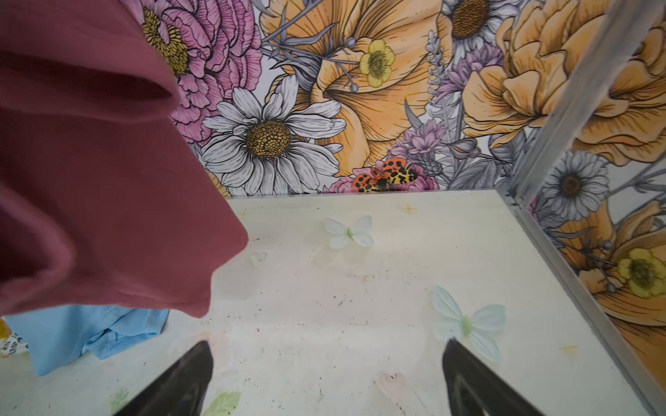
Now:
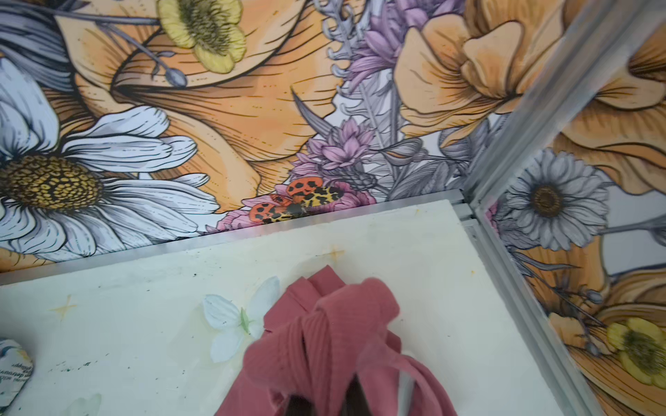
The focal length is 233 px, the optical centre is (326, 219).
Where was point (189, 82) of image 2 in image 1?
[358, 90]
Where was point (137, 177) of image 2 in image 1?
[308, 141]
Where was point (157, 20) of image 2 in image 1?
[358, 62]
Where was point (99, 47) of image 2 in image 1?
[330, 72]
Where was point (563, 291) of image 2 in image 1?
[587, 249]
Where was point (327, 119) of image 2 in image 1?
[419, 117]
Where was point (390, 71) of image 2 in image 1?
[460, 92]
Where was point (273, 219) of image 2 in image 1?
[365, 190]
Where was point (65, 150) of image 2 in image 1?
[287, 119]
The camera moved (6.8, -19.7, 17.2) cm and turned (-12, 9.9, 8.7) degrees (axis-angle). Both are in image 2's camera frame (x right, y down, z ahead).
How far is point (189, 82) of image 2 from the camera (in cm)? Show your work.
In image 1: (358, 90)
Lens distortion: small, but non-square pixels can throw off triangulation
Depth by eye: about 20.2 cm
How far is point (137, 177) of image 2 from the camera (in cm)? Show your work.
In image 1: (308, 141)
Lens distortion: small
Without the rotation = (308, 141) rotated by (12, -9.9, -8.7) degrees = (245, 85)
Disparity in x = 245 - 137 = 108 px
Pixels from centre = 245 - 326 = -81 px
Depth = (focal length * move right - pixels from centre * move ahead) / disparity = (233 * 6.8 - (-81) * 17.2) / 108 = (1584.4 - (-1393.2)) / 108 = 2977.6 / 108 = 27.6 cm
